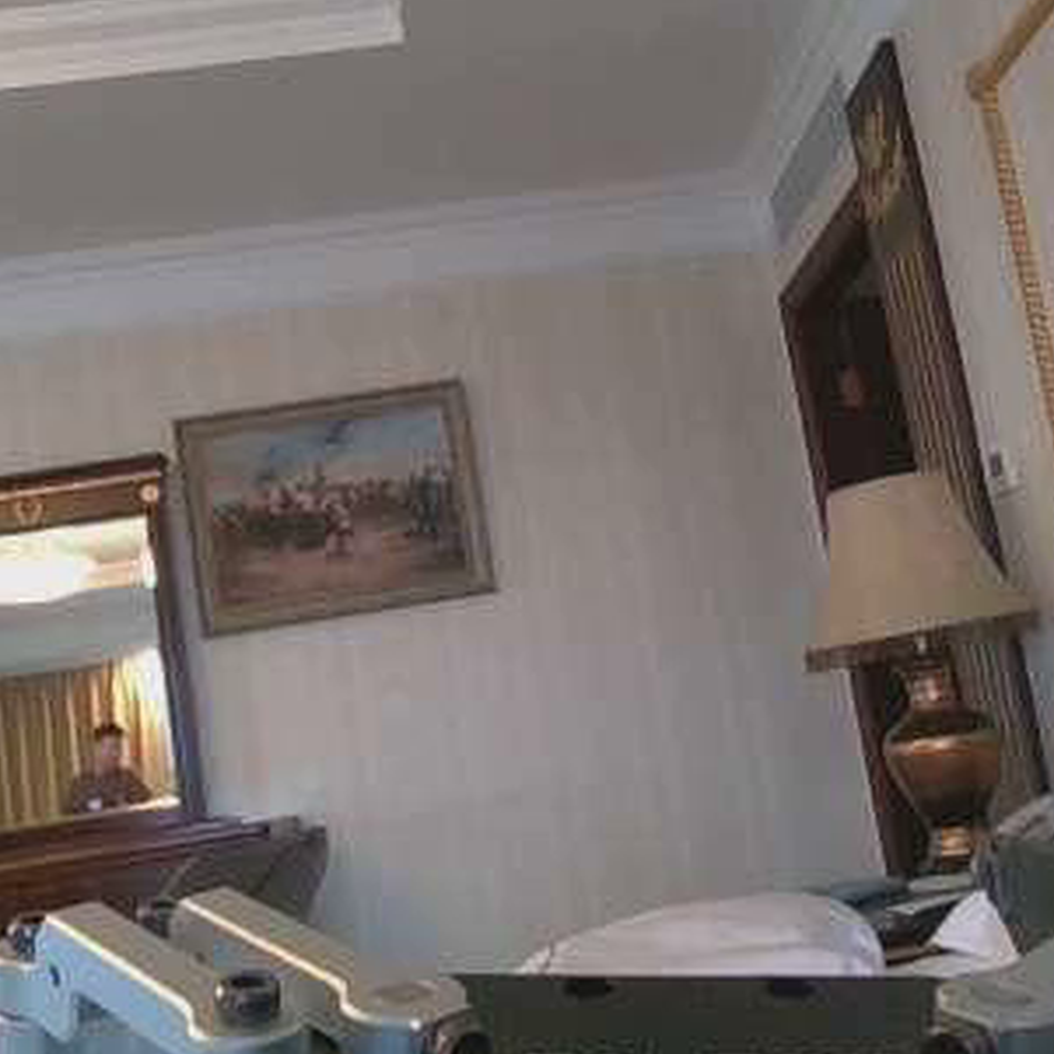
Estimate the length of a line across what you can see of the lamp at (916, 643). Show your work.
True size ≈ 55.2 cm
Opposite edges: (899, 786), (938, 473)
Apparent size = √((938 − 899)² + (786 − 473)²) = 315 px
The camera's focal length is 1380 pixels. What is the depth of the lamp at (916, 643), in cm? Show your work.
Distance from the camera = focal length × true size ÷ apparent size = 1380 × 55.2 ÷ 315 = 241.8 cm
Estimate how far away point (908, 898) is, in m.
2.18
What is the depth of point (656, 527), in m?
3.62
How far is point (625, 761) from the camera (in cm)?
351.5
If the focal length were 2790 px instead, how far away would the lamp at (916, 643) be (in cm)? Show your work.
Distance from the camera = focal length × true size ÷ apparent size = 2790 × 55.2 ÷ 315 = 488.9 cm
